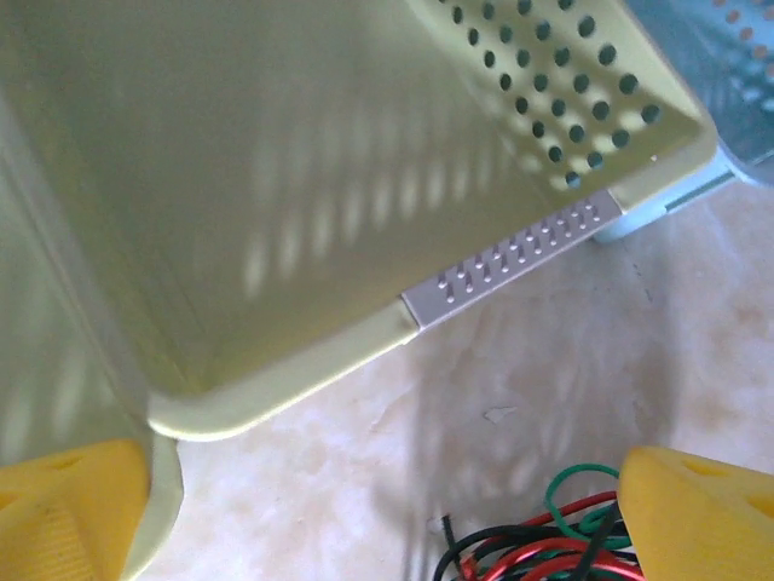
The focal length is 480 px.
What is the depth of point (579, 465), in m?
0.21
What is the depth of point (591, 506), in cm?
19.1
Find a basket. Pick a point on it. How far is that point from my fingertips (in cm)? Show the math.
Where the fingertips would meet: pixel (383, 468), depth ≈ 9.4 cm
Basket: pixel (248, 176), depth ≈ 20.6 cm
Forward = object depth − fingertip depth = 20.6 − 9.4 = 11.2 cm
Right of the fingertips ≈ -5.7 cm
Down from the fingertips ≈ -8.6 cm
Total distance = √(forward² + right² + down²) = √(11.2² + (-5.7)² + (-8.6)²) = 15.2 cm
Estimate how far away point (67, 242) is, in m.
0.11
